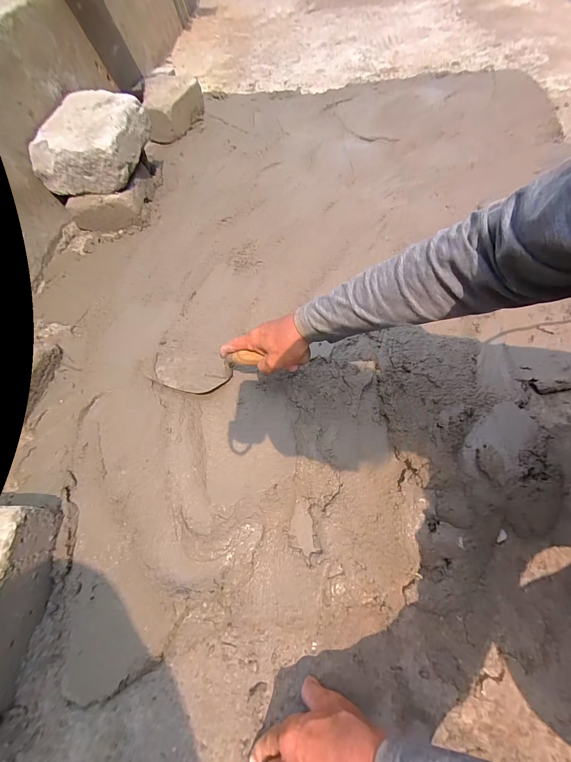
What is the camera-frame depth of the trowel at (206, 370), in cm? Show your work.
Edges: (153, 368), (256, 369)
Physical size across the view ≈ 17.1 cm
Size in pixels = √((256 - 153)² + (369 - 368)²) = 103 px
Focal length ≈ 320 px
Depth = focal length × physical size / size in pixels = 320 × 17.1 / 103 = 53.1 cm
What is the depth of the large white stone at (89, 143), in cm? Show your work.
Edges: (29, 143), (147, 143)
Physical size across the view ≈ 28.4 cm
Size in pixels = 147 - 29 = 118 px
Depth = focal length × physical size / size in pixels = 320 × 28.4 / 118 = 77.0 cm
